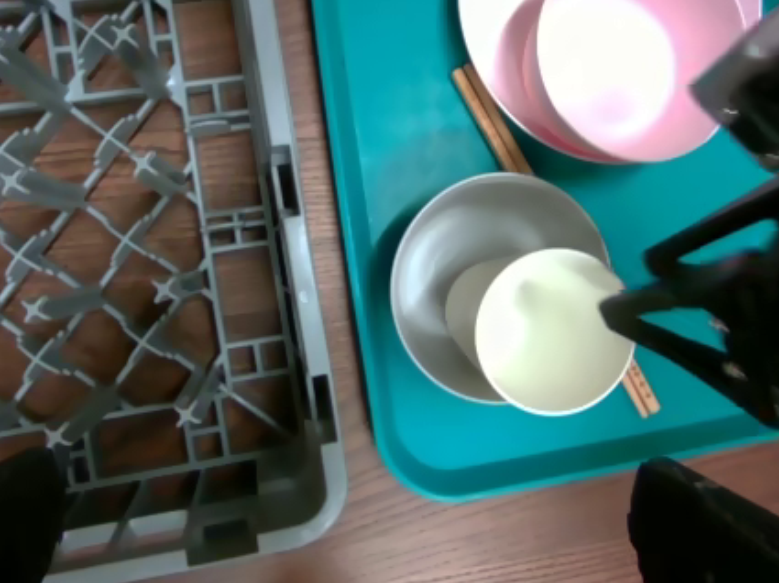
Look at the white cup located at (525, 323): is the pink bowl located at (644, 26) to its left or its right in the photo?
right
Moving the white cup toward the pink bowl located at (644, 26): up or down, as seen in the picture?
up
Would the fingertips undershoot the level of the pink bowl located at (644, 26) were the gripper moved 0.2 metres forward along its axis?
yes
